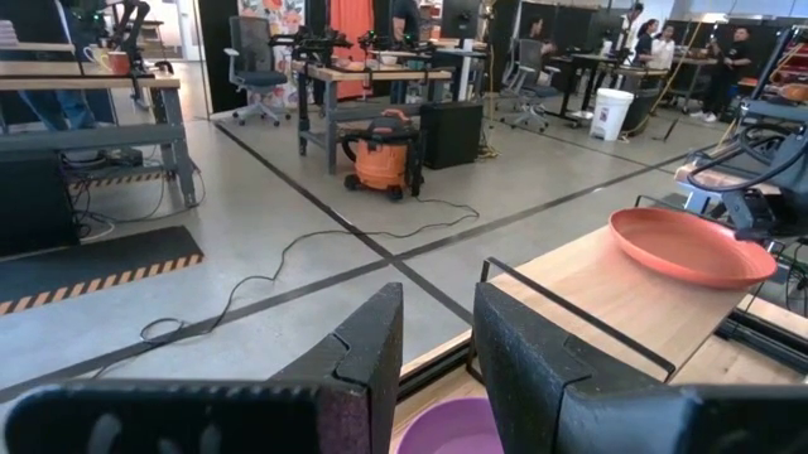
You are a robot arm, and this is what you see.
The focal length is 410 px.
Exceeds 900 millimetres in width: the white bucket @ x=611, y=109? No.
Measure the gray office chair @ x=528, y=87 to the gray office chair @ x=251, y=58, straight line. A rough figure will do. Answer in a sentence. The distance of the gray office chair @ x=528, y=87 from the gray office chair @ x=251, y=58 is about 3575 millimetres.
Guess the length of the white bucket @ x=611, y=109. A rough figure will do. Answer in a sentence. Tip to tip, the white bucket @ x=611, y=109 measures about 592 millimetres.
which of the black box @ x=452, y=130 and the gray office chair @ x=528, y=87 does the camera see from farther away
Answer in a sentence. Ranking the black box @ x=452, y=130 and the gray office chair @ x=528, y=87 by depth, the farther comes out as the gray office chair.
